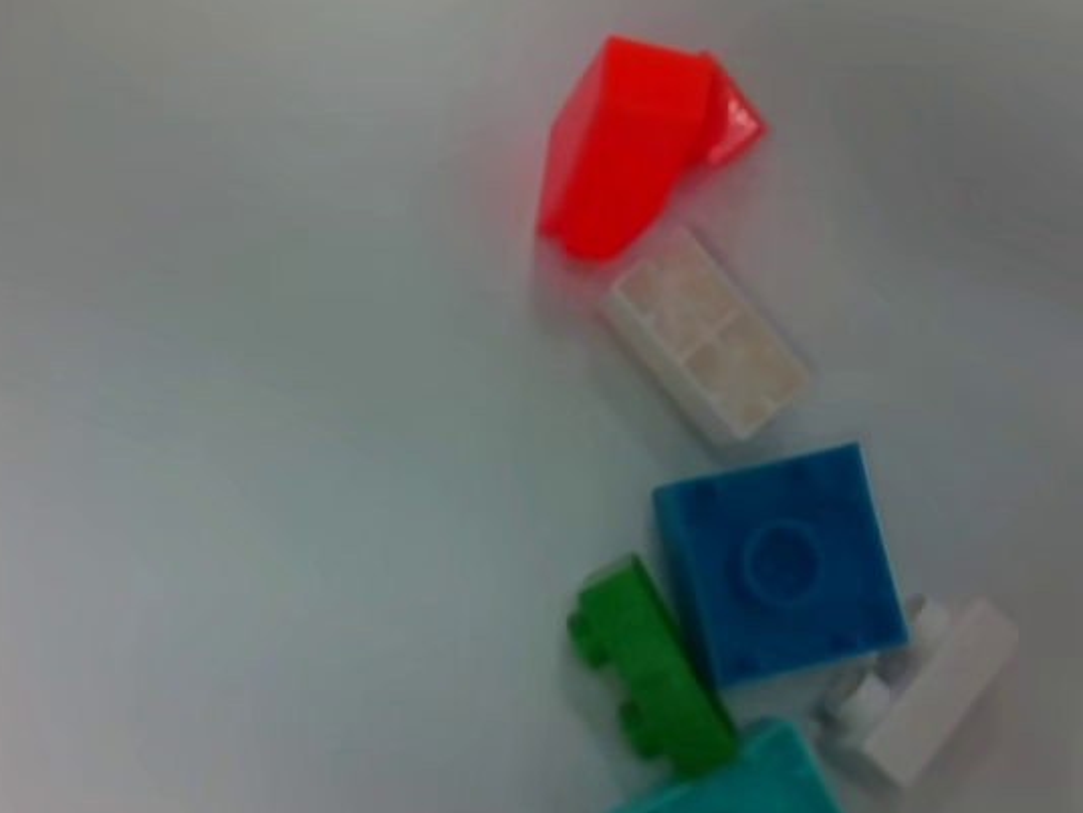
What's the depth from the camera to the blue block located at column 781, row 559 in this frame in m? ~0.186 metres
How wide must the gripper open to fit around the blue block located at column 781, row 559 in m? ~0.033 metres
